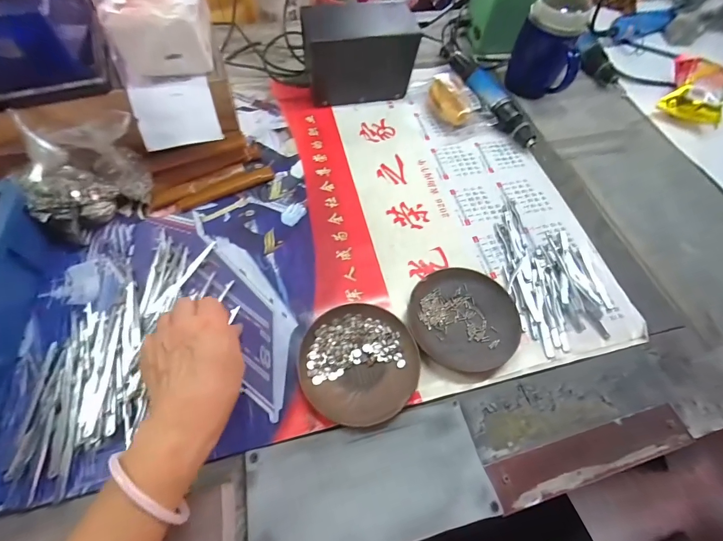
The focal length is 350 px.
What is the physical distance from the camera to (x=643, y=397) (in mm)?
346

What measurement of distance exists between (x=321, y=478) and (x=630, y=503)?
2.891 feet

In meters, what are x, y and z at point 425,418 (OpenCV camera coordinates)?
(0.060, 0.138, 0.322)

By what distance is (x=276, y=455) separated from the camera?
0.304m

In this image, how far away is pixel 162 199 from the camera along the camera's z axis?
1.442 ft

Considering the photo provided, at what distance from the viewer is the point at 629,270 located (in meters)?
0.416

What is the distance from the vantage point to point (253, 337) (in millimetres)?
359

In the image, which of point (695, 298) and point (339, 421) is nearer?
point (339, 421)

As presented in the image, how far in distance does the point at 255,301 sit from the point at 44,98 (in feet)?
1.011

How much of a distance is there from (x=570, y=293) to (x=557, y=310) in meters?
0.028

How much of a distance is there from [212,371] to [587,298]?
395 mm

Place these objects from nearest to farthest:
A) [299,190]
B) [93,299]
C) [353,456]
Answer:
[353,456] → [93,299] → [299,190]

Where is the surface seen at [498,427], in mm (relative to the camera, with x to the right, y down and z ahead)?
(129, 149, 326)

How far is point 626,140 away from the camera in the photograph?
1.855 ft

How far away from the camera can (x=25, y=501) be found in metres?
0.285

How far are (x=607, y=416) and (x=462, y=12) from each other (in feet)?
2.379

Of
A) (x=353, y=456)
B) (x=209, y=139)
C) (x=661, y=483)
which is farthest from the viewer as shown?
(x=661, y=483)

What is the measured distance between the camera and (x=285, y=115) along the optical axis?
0.535 meters

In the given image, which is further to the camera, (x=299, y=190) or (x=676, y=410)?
(x=299, y=190)

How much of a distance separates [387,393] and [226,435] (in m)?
0.148

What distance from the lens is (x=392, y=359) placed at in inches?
13.61

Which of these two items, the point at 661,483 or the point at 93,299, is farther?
the point at 661,483

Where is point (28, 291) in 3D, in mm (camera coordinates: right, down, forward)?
(-339, 22, 362)
